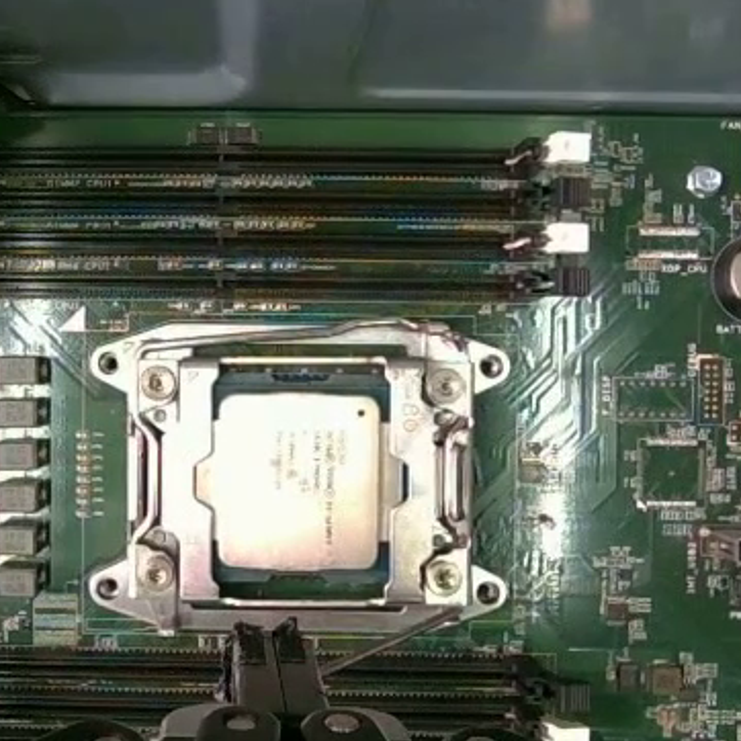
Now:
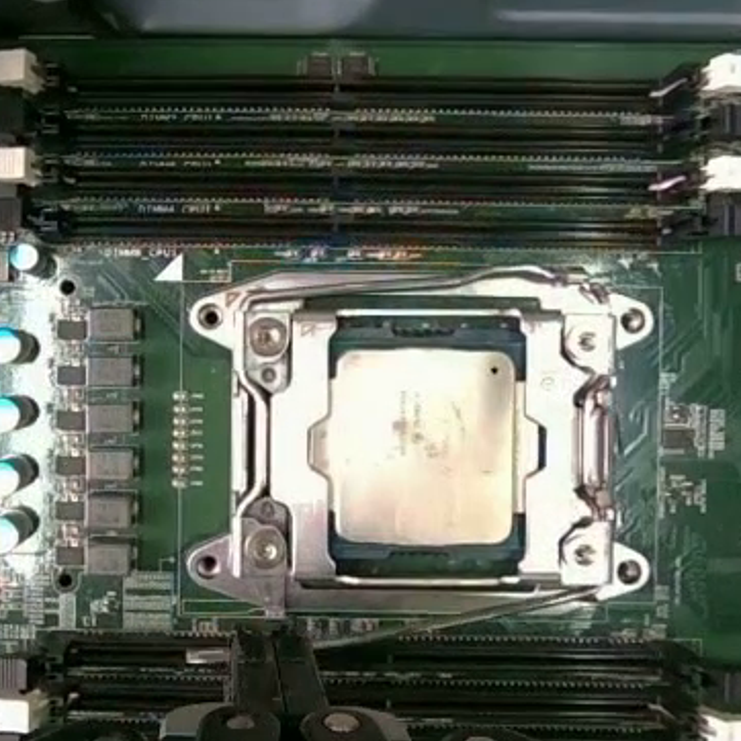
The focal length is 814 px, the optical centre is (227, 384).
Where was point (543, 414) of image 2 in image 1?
[406, 452]
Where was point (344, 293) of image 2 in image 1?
[228, 343]
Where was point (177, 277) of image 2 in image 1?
[79, 327]
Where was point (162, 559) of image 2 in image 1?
[67, 582]
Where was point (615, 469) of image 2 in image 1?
[474, 501]
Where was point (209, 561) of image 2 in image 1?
[110, 584]
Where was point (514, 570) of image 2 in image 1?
[381, 592]
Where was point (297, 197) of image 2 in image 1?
[188, 255]
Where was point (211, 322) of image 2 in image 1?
[111, 368]
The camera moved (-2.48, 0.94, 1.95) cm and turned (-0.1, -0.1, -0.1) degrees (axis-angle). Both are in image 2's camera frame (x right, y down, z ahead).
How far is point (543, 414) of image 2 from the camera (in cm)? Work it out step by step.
Match in image 1: (406, 452)
Lens distortion: small
Without the rotation = (406, 452) rotated by (0.1, 0.1, 0.1) degrees = (407, 451)
Shift in x = 407 - 543 = -136 px
Pixels from centre = 407 - 227 = 180 px
Depth = (focal length × move right - pixels from centre × move ahead) / shift = (814 × (-2.48) - 180 × 1.95) / (-136) = (-2018.72 - 351) / (-136) = -2369.72 / (-136) = 17.4 cm
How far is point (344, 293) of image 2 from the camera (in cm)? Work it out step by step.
Match in image 1: (228, 343)
Lens distortion: small
Without the rotation = (228, 343) rotated by (0.1, 0.1, 0.1) degrees = (229, 342)
Shift in x = 229 - 344 = -115 px
Pixels from centre = 229 - 227 = 2 px
Depth = (focal length × move right - pixels from centre × move ahead) / shift = (814 × (-2.48) - 2 × 1.95) / (-115) = (-2018.72 - 3.9) / (-115) = -2022.62 / (-115) = 17.6 cm
